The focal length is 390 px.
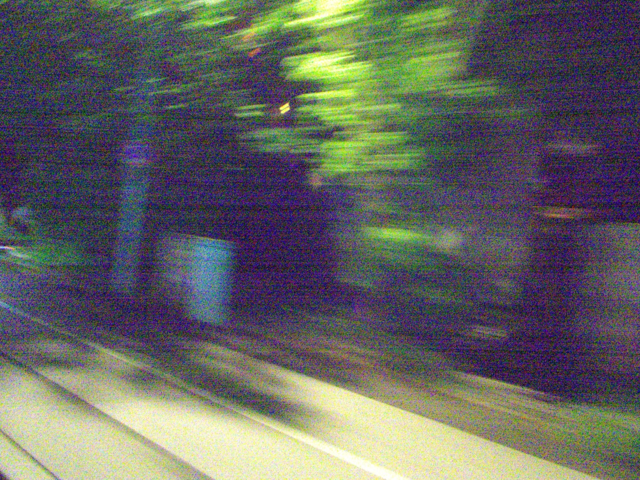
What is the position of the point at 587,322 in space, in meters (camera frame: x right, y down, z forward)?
(3.85, 1.14, 5.64)

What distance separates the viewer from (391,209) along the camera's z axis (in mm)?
5429

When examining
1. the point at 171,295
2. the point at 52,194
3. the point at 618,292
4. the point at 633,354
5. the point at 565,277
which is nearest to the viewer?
the point at 633,354

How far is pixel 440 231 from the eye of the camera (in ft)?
47.8

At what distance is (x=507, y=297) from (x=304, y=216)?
7429 millimetres

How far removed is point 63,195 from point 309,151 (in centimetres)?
458

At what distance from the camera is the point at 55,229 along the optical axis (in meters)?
7.57

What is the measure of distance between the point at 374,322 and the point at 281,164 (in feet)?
20.2

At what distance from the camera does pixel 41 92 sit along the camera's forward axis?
19.9ft

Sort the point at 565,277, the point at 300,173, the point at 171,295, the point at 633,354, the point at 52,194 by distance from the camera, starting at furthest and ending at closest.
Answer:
1. the point at 300,173
2. the point at 52,194
3. the point at 565,277
4. the point at 171,295
5. the point at 633,354

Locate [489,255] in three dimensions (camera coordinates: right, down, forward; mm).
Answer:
(5897, 503, 13714)

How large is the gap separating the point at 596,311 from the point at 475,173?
3989 millimetres

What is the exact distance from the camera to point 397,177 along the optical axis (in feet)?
17.8

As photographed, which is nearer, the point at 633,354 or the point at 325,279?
the point at 633,354

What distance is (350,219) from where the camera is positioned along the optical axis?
16278mm

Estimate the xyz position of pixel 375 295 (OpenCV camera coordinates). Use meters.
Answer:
(0.76, 0.72, 5.39)

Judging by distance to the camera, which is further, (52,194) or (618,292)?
(52,194)

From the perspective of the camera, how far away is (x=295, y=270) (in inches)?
536

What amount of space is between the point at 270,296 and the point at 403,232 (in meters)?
4.22

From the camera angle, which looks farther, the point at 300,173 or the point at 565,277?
the point at 300,173

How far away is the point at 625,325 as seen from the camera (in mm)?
4275

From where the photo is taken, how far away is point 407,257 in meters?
5.28

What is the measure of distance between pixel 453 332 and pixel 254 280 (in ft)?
23.9
